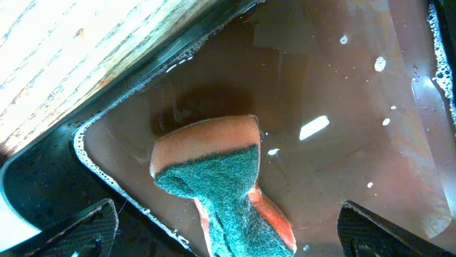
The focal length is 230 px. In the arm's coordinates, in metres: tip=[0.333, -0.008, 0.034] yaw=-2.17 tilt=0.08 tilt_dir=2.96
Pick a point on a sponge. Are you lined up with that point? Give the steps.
Sponge: pixel (204, 163)
Where the gripper would land: (224, 189)
Offset right in the picture: about -0.009 m
Offset up in the picture: about 0.015 m
Picture right, in the arm's axes = (cos(yaw), sin(yaw)) = (cos(-2.17), sin(-2.17)) = (-0.564, -0.826)
Picture up, in the arm's axes = (-sin(yaw), cos(yaw)) = (0.826, -0.564)
Move = offset right * picture right + offset up * picture up = -0.009 * (-0.564, -0.826) + 0.015 * (0.826, -0.564) = (0.017, -0.001) m
New position = tip + move = (0.333, -0.008) + (0.017, -0.001) = (0.350, -0.009) m
Distance to move = sqrt(0.017^2 + (-0.001)^2) = 0.017 m
Lined up (within 0.02 m)? 0.017 < 0.02, so yes
